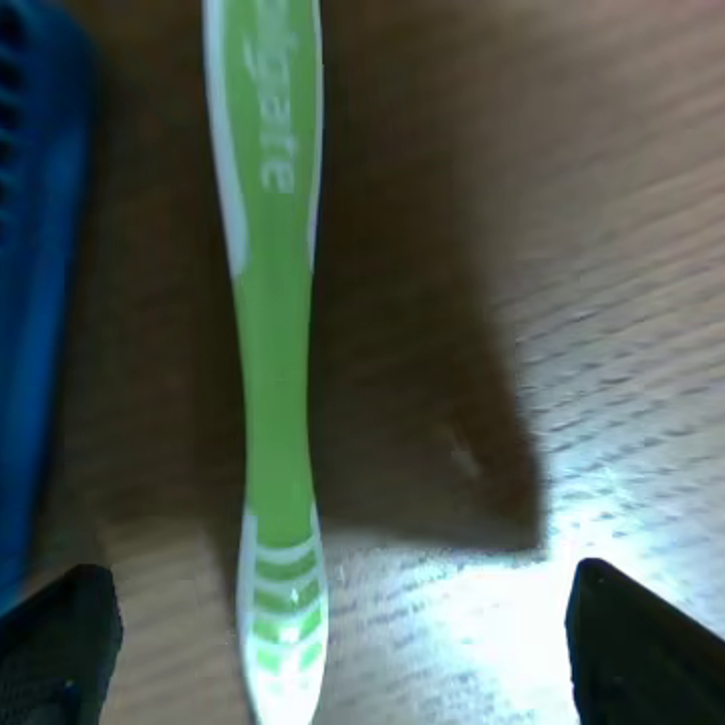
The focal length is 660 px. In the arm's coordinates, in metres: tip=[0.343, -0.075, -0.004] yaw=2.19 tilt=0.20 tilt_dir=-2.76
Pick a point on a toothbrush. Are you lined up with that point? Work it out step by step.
Toothbrush: pixel (262, 31)
Where the gripper would land: (320, 595)
Error right in the image ≈ -0.007 m
Error up in the image ≈ 0.074 m
Image right, in the arm's axes = (cos(yaw), sin(yaw)) = (cos(2.19), sin(2.19)) = (-0.580, 0.814)
Image up, in the arm's axes = (-sin(yaw), cos(yaw)) = (-0.814, -0.580)
Move = error right * image right + error up * image up = -0.007 * (-0.580, 0.814) + 0.074 * (-0.814, -0.580) = (-0.056, -0.049) m
Goal = tip + move = (0.343, -0.075) + (-0.056, -0.049) = (0.287, -0.124) m
Length of the move = sqrt((-0.056)^2 + (-0.049)^2) = 0.074 m
Lined up (within 0.02 m)? 0.074 >= 0.02, so no
